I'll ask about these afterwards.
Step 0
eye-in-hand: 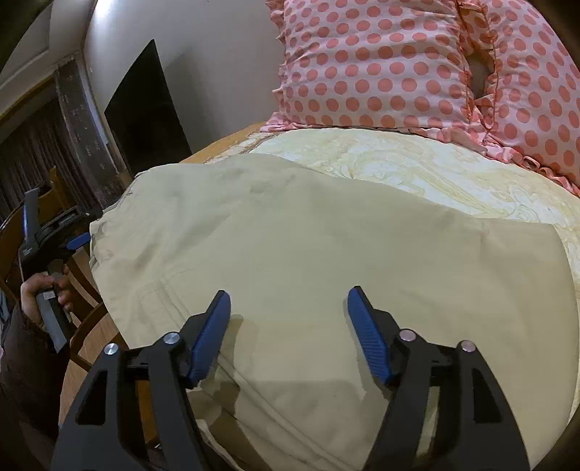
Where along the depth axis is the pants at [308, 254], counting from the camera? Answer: 6.0 inches
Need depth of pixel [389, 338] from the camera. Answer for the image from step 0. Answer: 2.8 inches
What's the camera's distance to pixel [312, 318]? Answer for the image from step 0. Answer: 4.6 inches
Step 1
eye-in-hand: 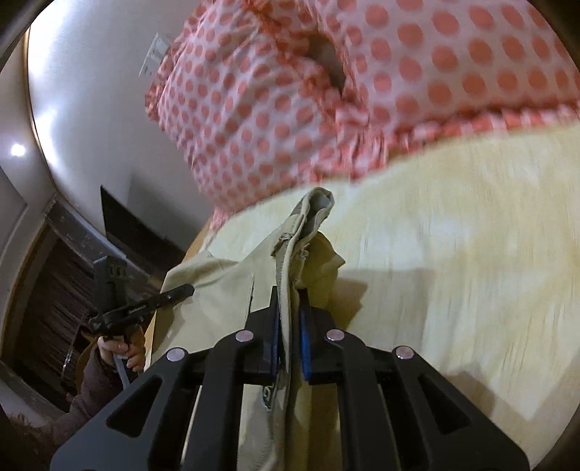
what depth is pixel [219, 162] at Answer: 16.9 inches
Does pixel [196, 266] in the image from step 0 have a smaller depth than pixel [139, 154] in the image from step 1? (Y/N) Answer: Y
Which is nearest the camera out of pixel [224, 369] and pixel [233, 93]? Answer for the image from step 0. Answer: pixel [224, 369]
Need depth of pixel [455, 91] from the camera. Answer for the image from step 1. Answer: 5.7 inches
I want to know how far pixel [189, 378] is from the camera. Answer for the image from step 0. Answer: 2.2 inches
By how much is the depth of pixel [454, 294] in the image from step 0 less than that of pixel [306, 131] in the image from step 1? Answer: 8.2 inches
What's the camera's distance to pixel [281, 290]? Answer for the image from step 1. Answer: 4.0 inches
